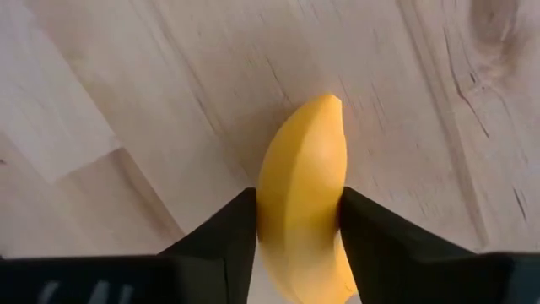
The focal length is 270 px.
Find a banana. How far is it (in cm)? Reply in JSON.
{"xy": [305, 164], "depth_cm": 8.7}
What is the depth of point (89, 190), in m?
0.125
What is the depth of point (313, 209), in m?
0.091
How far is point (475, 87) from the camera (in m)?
0.107
